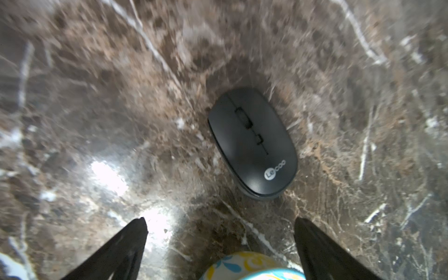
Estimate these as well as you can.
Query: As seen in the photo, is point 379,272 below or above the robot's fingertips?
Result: below
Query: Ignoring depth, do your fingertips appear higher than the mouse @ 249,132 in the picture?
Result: no
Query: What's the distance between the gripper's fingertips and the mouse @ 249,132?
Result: 6.6cm
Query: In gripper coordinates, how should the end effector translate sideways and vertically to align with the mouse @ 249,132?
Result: 2.4cm right, then 3.3cm up
